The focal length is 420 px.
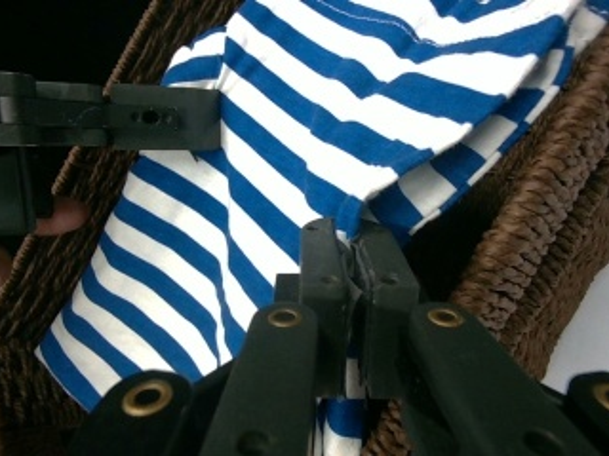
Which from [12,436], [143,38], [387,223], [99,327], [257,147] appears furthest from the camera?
[143,38]

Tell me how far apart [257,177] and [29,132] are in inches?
2.77

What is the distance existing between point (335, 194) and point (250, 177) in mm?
49

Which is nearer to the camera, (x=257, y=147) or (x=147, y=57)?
(x=257, y=147)

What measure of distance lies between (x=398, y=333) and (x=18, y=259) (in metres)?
0.273

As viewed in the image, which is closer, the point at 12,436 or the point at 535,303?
the point at 535,303

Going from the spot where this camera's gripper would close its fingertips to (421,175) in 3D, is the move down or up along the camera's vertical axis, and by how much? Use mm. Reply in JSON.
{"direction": "up", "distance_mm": 20}

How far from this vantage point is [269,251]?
0.138 metres

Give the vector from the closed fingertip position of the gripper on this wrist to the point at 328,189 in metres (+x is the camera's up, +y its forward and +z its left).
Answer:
(0.018, 0.007, 0.003)

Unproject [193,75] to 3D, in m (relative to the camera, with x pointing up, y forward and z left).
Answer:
(0.061, 0.164, 0.044)

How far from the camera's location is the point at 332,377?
7.9 cm

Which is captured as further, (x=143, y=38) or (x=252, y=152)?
(x=143, y=38)

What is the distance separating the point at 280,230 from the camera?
13.6 centimetres

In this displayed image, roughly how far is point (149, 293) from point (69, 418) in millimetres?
129

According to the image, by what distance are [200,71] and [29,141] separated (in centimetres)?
7.0

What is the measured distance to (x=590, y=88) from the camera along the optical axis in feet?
0.286

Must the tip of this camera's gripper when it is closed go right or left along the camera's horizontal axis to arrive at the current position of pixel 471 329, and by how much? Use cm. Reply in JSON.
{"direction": "right", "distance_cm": 1.7}

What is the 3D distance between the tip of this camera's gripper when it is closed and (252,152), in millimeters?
63

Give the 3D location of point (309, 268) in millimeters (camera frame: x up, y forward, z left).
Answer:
(-8, 82, -1)

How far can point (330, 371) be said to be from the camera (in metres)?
0.078

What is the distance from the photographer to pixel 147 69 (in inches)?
10.54

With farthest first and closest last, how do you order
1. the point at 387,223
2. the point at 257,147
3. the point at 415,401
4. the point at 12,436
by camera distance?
1. the point at 12,436
2. the point at 257,147
3. the point at 387,223
4. the point at 415,401

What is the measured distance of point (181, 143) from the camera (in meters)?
0.154

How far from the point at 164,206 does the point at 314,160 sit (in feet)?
0.251

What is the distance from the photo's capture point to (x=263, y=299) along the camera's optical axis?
13.4 centimetres

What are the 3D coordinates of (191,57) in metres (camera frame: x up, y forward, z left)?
(0.068, 0.164, 0.045)

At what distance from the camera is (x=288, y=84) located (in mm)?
156
